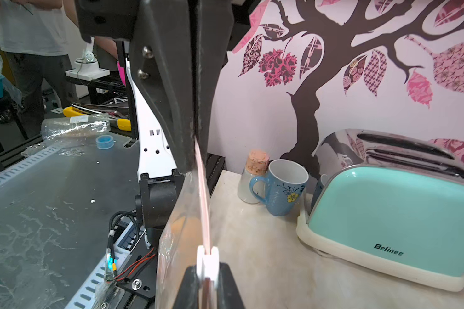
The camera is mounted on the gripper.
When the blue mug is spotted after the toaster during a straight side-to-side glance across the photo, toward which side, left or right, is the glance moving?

Left.

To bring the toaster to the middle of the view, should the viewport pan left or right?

Right.

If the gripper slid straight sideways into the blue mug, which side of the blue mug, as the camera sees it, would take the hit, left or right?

Left.

